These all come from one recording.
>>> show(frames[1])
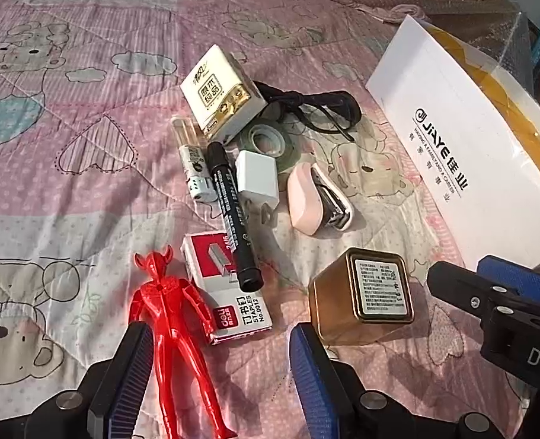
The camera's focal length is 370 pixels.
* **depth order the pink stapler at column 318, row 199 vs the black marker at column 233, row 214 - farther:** The pink stapler.
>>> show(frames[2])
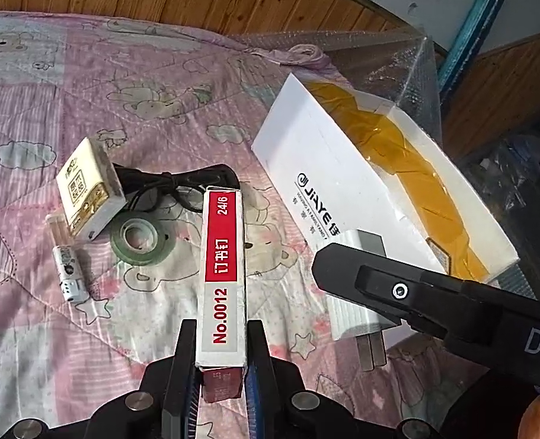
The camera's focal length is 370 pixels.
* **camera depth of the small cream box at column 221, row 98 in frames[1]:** 28 centimeters.
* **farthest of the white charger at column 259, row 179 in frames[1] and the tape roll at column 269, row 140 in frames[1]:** The tape roll.
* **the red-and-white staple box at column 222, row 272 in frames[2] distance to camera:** 11 centimeters.
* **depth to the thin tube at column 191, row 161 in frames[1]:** 26 centimeters.
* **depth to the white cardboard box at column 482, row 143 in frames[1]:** 30 centimeters.
